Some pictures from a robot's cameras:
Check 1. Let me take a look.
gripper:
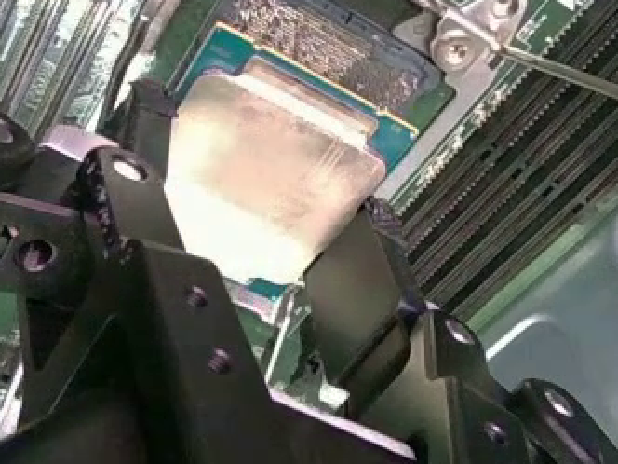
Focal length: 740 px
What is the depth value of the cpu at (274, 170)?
14.4 cm.
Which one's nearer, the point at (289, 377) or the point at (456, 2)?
The point at (456, 2).
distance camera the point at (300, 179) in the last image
14.6 cm.
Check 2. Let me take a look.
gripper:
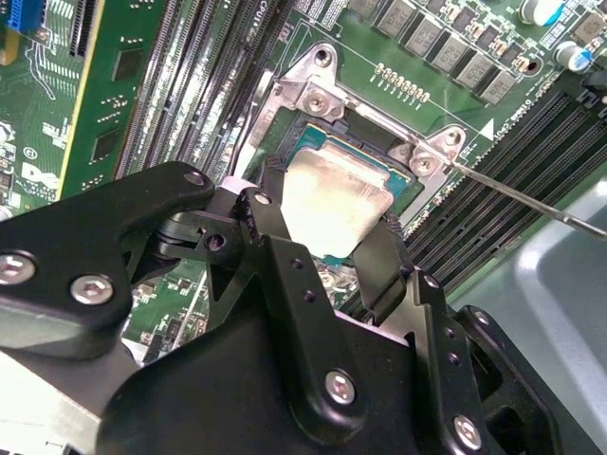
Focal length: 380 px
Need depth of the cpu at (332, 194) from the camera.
14.3 cm.
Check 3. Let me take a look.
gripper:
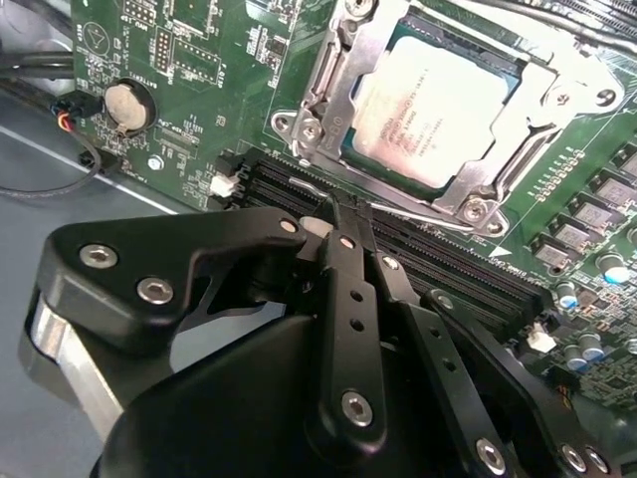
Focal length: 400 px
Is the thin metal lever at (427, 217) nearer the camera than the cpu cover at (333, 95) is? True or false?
False.
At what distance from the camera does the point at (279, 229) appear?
10.7 cm.
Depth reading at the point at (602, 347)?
17.5 cm.
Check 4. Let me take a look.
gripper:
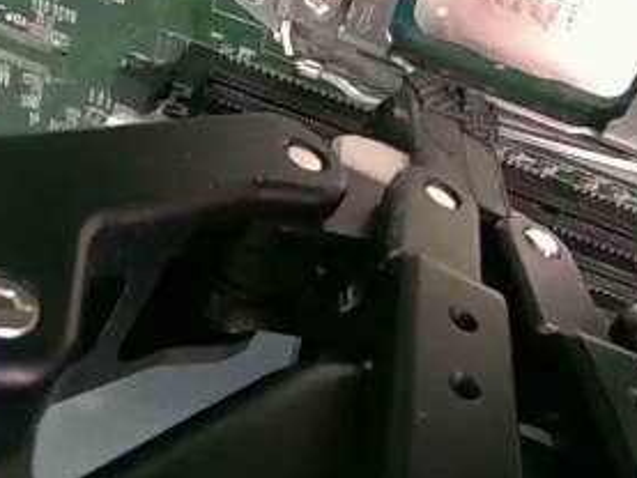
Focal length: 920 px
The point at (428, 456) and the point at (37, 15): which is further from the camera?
The point at (37, 15).
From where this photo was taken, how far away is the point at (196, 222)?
9.5 cm.
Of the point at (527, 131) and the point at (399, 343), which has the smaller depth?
The point at (399, 343).
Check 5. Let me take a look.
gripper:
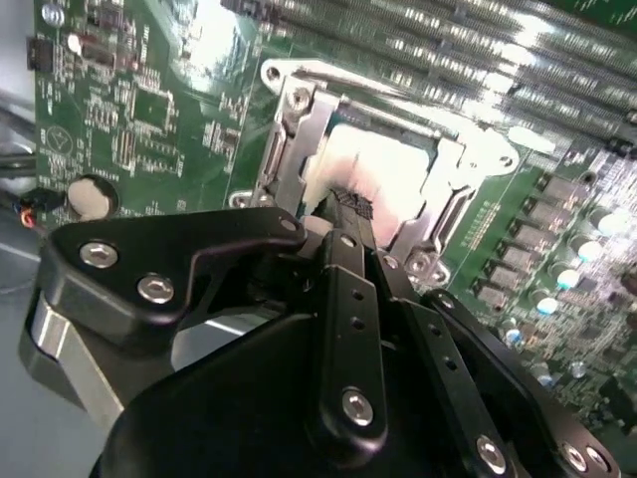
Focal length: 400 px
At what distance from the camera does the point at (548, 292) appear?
17.0 cm.
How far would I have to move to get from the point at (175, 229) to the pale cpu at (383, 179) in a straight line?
8.9 cm.
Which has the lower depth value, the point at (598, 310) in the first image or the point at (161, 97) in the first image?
The point at (161, 97) in the first image.
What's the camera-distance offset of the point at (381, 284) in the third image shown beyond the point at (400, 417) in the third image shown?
4.0 cm.
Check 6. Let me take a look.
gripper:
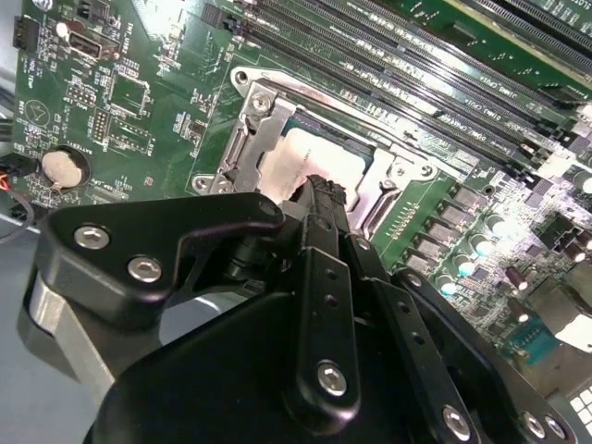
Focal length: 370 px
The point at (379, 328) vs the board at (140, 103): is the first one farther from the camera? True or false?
False.
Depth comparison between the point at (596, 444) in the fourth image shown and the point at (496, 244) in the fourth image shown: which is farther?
The point at (496, 244) in the fourth image shown.
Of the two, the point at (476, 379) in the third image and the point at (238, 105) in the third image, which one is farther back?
The point at (238, 105) in the third image.
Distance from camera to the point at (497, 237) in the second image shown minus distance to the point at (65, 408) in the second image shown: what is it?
11.0 cm.
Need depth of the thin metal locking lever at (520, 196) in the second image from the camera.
11.0 cm.
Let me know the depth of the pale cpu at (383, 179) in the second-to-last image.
15.2 cm.
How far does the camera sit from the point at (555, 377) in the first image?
19.9 cm.
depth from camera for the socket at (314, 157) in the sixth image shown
16.5 cm.
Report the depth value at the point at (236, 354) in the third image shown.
7.0 cm.
